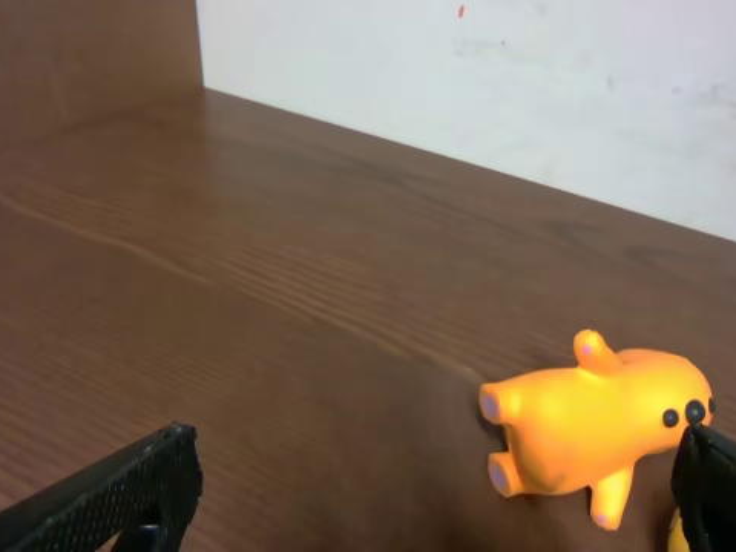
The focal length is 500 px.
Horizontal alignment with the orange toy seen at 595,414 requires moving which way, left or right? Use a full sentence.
With the gripper as reference, the orange toy seen at 595,414 sits to the right.
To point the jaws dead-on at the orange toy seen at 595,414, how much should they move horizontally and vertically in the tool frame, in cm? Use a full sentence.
To center the orange toy seen at 595,414 on the tool axis, the gripper moves 8.2 cm to the right and 9.7 cm down.
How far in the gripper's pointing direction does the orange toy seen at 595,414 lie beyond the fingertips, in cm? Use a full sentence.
In the gripper's forward direction, the gap from the tips to the orange toy seen at 595,414 measures 12.0 cm.
